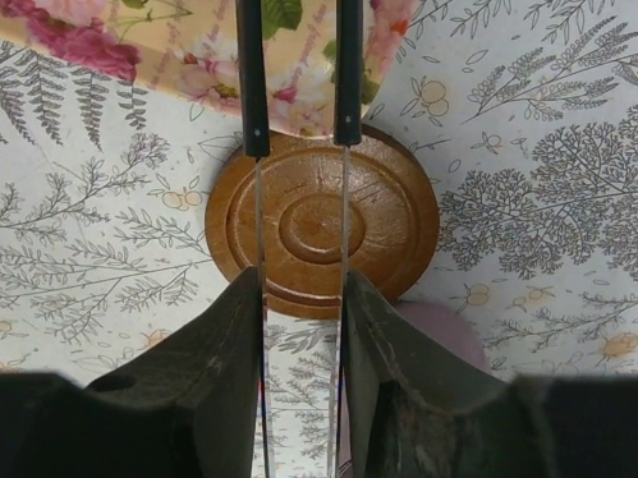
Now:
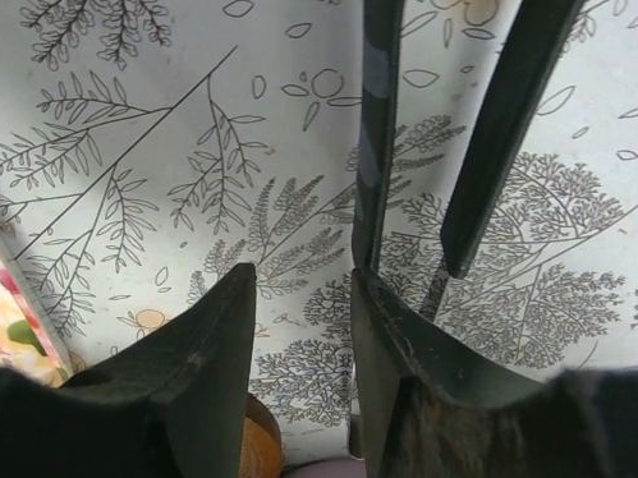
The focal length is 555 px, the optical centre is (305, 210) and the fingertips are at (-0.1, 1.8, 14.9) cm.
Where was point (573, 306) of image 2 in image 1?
out of view
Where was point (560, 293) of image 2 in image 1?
out of view
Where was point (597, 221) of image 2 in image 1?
out of view
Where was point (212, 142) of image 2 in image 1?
out of view
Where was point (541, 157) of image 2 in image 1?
out of view
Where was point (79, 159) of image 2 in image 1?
out of view
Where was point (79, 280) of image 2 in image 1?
[418, 27]
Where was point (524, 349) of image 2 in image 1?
out of view
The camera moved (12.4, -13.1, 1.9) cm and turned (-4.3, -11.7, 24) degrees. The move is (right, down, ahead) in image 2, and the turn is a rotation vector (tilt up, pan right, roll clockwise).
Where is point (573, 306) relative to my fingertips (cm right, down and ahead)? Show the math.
Match in image 1: out of view, so can't triangulate
Depth by eye ≈ 20.1 cm
Right of the camera = (x - centre x) · depth / focal length = (573 - 305) · 20.1 / 555 = 9.7 cm
Down from the camera = (y - centre y) · depth / focal length = (306 - 210) · 20.1 / 555 = 3.5 cm
From the fingertips = (right, down, depth) - fingertips = (9.7, 3.5, 20.1) - (-0.1, 1.8, 14.9) = (9.8, 1.7, 5.2) cm
Between the fingers? no
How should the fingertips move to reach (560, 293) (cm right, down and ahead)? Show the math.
Match in image 1: out of view, so can't triangulate
Depth by eye ≈ 19.6 cm
Right of the camera = (x - centre x) · depth / focal length = (560 - 305) · 19.6 / 555 = 9.0 cm
Down from the camera = (y - centre y) · depth / focal length = (293 - 210) · 19.6 / 555 = 2.9 cm
From the fingertips = (right, down, depth) - fingertips = (9.0, 2.9, 19.6) - (-0.1, 1.8, 14.9) = (9.1, 1.1, 4.7) cm
Between the fingers? no
